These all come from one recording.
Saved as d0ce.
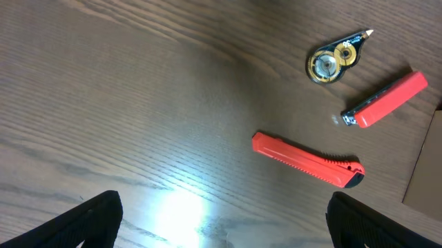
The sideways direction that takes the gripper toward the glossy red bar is right.
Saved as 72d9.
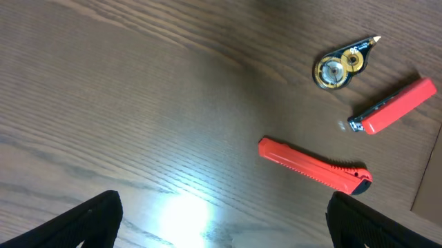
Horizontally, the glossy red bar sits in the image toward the right.
